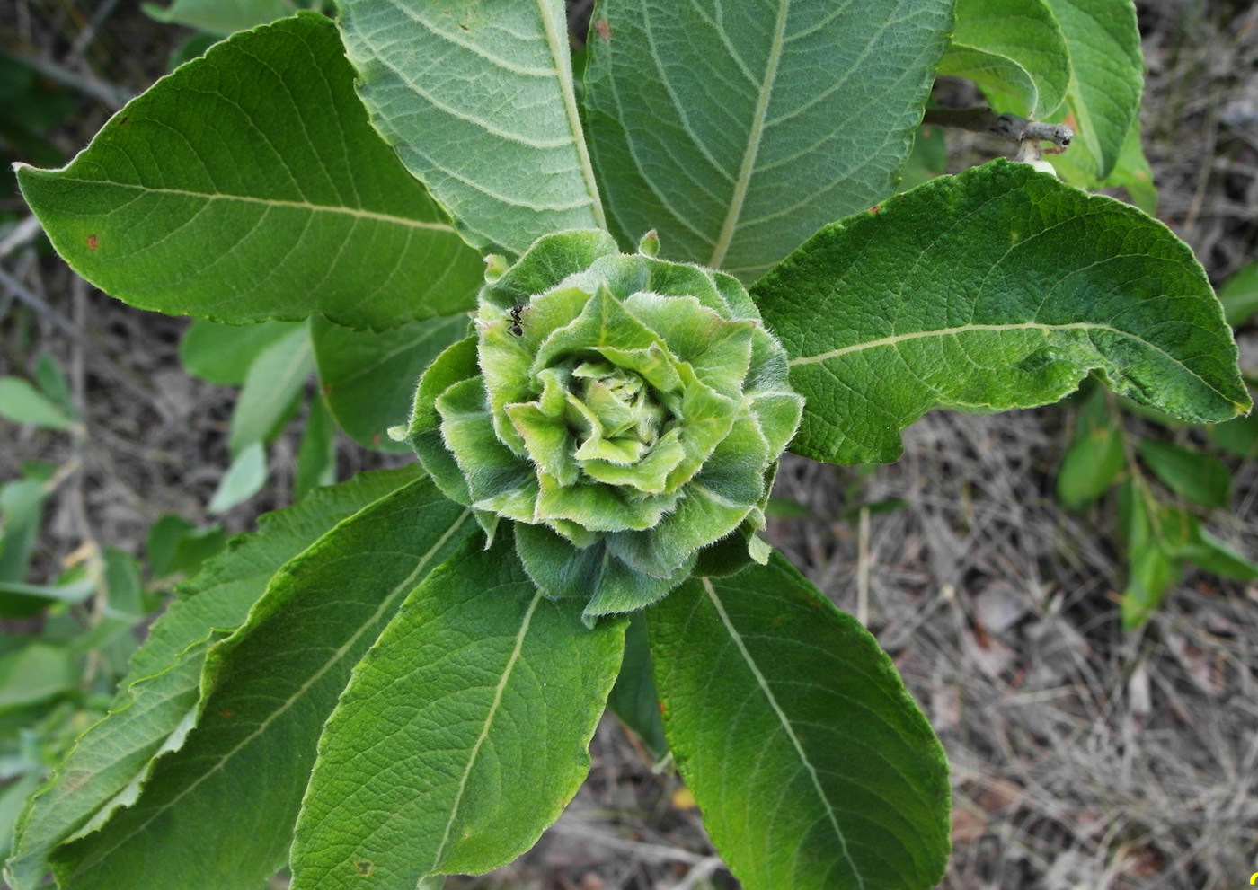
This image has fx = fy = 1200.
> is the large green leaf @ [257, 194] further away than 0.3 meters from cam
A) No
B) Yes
A) No
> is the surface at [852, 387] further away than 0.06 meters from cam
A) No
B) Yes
B) Yes
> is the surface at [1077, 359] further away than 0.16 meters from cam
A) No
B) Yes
A) No
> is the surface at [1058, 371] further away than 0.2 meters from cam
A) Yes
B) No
B) No
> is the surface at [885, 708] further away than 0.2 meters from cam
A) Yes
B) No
B) No
